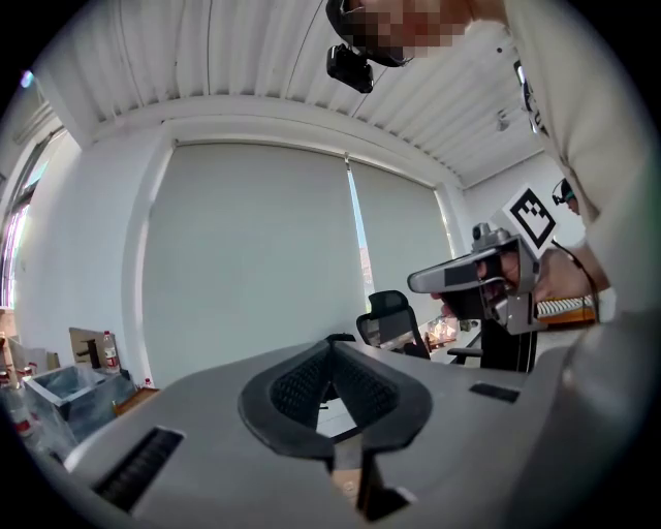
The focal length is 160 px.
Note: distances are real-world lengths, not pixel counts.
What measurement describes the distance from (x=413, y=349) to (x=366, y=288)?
25.60 inches

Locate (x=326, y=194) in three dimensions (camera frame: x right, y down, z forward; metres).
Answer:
(-0.043, -0.694, 1.440)

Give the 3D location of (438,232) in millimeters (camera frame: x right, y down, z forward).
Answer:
(1655, -512, 2117)

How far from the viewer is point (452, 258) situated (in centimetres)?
217.1

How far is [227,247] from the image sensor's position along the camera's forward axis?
102.1 cm

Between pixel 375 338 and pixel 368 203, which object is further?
pixel 368 203

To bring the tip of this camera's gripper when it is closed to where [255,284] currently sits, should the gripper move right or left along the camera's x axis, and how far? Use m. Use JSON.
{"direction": "left", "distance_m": 0.553}

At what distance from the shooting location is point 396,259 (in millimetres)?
1614

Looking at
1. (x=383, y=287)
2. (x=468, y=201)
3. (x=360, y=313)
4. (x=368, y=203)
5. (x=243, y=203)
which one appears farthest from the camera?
(x=468, y=201)

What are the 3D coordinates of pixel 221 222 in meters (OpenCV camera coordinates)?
(-0.835, -0.331, 1.026)

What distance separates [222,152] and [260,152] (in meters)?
0.367

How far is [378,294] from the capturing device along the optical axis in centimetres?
115.3

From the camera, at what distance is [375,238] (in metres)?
1.560

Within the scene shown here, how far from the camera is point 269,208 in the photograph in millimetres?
1196

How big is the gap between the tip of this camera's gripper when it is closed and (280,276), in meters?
1.103

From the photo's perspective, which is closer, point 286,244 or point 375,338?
point 375,338

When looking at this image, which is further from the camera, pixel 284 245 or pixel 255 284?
pixel 284 245

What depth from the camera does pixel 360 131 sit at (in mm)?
1452

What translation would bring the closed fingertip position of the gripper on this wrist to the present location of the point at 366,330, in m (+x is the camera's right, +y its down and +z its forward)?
(0.234, 0.393, 0.917)

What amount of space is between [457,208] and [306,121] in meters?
2.685

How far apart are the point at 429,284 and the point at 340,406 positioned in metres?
1.227

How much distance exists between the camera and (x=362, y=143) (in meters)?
1.544

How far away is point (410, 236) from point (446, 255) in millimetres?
881

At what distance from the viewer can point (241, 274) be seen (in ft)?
3.379

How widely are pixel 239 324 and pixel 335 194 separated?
141.5 cm

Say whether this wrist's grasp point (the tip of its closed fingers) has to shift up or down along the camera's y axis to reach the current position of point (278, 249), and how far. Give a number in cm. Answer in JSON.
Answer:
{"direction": "up", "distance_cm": 18.1}

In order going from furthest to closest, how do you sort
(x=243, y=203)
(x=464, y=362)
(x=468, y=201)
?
1. (x=468, y=201)
2. (x=243, y=203)
3. (x=464, y=362)
